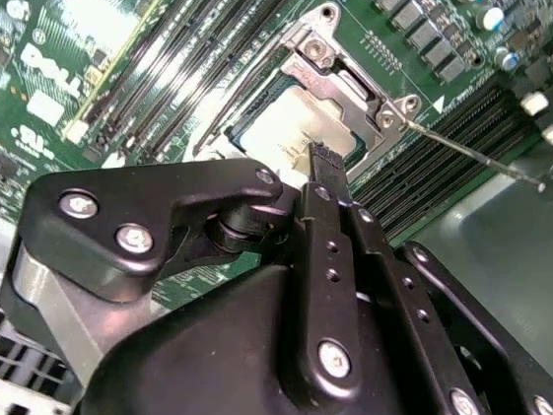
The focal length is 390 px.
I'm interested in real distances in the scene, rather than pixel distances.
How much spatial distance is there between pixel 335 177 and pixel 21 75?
0.144 metres

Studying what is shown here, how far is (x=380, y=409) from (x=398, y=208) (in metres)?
0.151

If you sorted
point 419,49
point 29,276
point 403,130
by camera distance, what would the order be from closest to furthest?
point 29,276, point 419,49, point 403,130

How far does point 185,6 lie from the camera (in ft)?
0.497

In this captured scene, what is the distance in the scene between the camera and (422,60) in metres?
0.165

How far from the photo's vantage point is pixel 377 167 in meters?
0.194

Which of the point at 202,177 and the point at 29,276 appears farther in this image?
the point at 202,177

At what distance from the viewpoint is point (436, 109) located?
0.584 feet

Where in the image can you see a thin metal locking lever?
(449, 143)

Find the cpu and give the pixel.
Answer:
(287,126)

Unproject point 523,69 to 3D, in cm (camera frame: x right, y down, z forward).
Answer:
(10.8, -6.0, 16.4)

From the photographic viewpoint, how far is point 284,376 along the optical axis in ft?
0.210

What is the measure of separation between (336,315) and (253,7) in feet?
0.425

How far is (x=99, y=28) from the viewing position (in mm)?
159

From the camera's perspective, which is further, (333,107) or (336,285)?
(333,107)

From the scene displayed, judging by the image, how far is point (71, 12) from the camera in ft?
0.510

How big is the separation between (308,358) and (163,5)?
0.462ft

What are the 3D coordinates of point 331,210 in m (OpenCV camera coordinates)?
(0.017, 0.001, 0.118)

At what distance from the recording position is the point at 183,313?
0.068 metres
